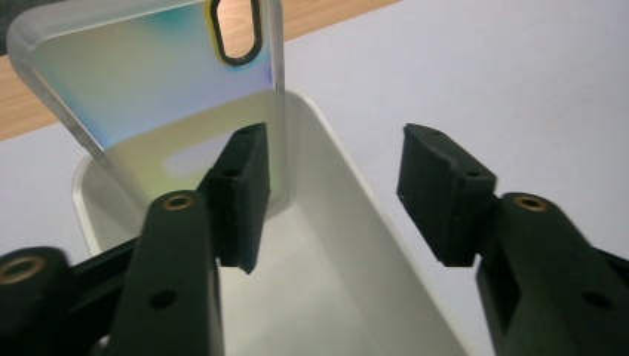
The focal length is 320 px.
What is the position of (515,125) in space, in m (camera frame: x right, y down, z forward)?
(0.173, -0.044, 0.272)

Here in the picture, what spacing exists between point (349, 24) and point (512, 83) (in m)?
0.158

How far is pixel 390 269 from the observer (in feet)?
0.441

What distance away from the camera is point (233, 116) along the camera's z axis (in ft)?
0.461

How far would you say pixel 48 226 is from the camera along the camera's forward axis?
0.192 meters

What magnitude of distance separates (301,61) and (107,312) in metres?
0.240

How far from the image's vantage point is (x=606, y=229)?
0.791 ft

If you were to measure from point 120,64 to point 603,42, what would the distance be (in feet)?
1.447

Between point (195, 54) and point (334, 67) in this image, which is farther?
point (334, 67)

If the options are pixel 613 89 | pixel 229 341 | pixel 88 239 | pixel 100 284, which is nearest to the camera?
pixel 100 284

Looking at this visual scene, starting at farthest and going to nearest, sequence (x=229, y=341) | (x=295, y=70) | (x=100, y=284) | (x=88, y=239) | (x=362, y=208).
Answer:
(x=295, y=70), (x=229, y=341), (x=362, y=208), (x=88, y=239), (x=100, y=284)

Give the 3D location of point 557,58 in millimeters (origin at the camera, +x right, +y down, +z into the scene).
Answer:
(239, -117, 312)

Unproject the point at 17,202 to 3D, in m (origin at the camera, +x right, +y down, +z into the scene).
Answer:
(-0.181, 0.015, 0.195)

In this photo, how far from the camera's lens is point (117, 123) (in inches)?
4.42

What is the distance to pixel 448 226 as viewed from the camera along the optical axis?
8.4cm

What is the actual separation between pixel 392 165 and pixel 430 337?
5.32 inches

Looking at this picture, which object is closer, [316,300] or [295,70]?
[316,300]

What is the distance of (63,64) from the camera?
0.295ft

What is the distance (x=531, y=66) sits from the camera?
30.3 centimetres

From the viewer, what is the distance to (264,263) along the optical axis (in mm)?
198

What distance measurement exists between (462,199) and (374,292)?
10.0cm

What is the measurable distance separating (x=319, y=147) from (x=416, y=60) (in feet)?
0.613

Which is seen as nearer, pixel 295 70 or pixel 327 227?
pixel 327 227
